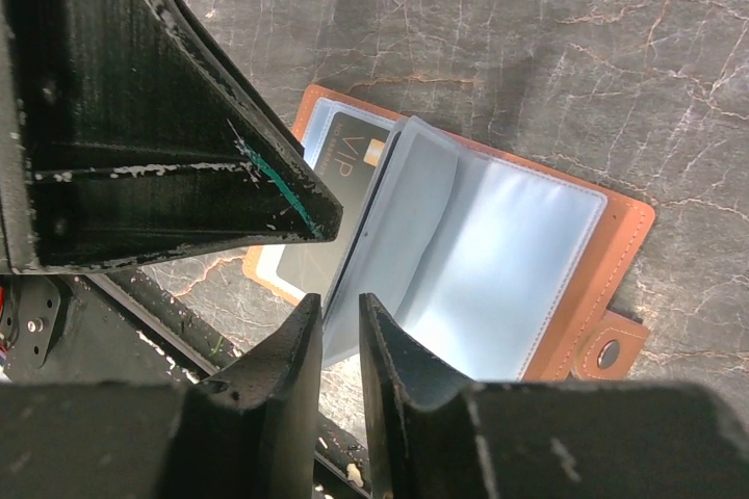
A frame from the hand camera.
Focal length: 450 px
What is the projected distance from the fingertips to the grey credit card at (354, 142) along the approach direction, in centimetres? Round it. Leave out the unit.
9
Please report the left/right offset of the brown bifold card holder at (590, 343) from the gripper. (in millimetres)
right: 95
